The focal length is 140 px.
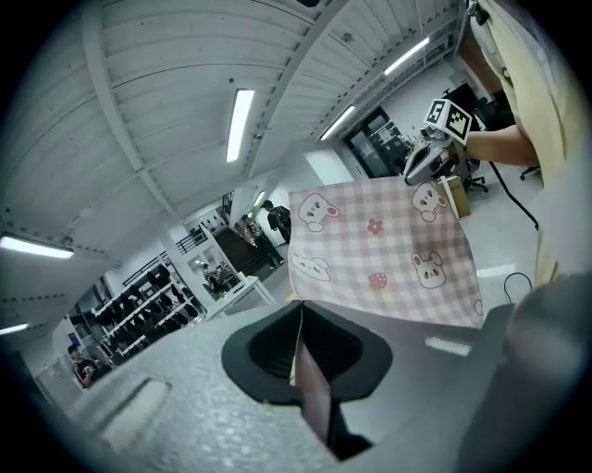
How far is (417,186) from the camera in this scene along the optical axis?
24.2cm

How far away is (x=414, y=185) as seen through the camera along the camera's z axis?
24.5 cm

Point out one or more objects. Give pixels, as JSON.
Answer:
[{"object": "cloth", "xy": [385, 260]}]

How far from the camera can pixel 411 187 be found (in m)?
0.250
